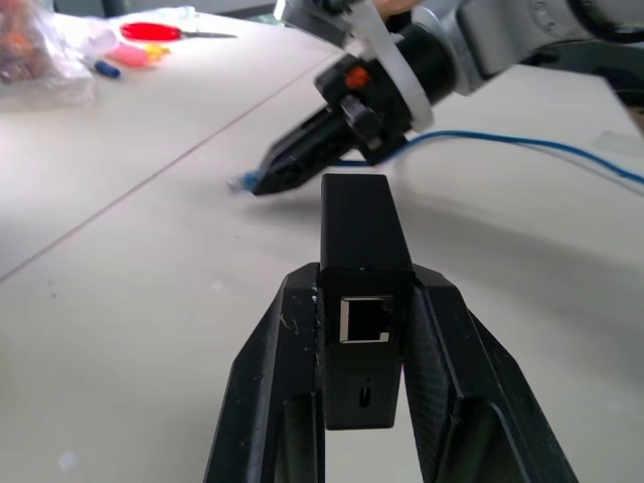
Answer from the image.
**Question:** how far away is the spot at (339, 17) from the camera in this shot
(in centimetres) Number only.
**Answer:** 20.0

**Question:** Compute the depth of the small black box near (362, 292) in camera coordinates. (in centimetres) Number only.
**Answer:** 8.2

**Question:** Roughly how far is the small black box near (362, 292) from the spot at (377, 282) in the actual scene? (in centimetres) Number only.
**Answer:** 0.4

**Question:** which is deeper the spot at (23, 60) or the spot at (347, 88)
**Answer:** spot at (23, 60)

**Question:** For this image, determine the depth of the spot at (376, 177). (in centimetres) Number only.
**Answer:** 11.9

